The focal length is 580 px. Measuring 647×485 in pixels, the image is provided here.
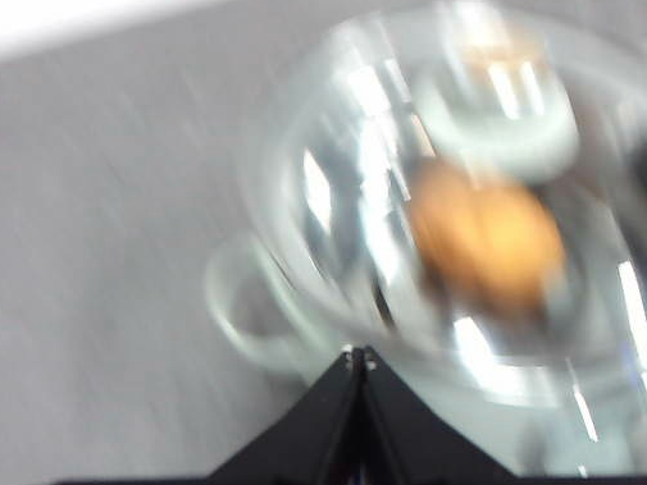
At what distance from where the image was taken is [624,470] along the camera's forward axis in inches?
12.55

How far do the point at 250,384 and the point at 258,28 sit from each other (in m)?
0.46

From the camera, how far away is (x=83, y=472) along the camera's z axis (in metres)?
0.36

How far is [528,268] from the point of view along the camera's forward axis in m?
0.30

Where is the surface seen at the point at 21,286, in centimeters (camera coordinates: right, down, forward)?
(-23.5, 3.4, 47.1)

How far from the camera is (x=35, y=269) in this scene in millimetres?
481

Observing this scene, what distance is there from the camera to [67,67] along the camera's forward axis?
67.9 centimetres

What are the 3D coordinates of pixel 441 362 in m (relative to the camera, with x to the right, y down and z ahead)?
(0.049, 0.050, 0.240)

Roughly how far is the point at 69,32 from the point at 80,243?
33.9 cm

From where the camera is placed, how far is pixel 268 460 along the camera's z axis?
8.3 centimetres

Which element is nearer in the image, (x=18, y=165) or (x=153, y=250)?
(x=153, y=250)

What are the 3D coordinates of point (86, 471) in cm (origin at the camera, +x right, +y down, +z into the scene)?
(-14.3, 13.9, 36.2)

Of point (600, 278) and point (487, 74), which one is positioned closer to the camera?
point (487, 74)

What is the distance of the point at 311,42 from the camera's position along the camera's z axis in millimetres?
663

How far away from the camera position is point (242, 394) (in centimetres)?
38.4

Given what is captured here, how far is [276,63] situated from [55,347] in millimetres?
375

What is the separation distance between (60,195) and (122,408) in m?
0.24

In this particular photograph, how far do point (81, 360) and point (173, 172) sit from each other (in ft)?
0.65

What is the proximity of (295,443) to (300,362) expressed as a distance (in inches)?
7.05

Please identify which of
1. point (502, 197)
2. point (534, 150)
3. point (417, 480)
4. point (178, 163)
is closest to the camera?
point (417, 480)

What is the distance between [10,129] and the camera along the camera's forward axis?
0.62 meters

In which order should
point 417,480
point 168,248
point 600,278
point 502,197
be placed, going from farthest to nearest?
point 168,248
point 600,278
point 502,197
point 417,480

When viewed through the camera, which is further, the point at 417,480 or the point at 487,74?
the point at 487,74
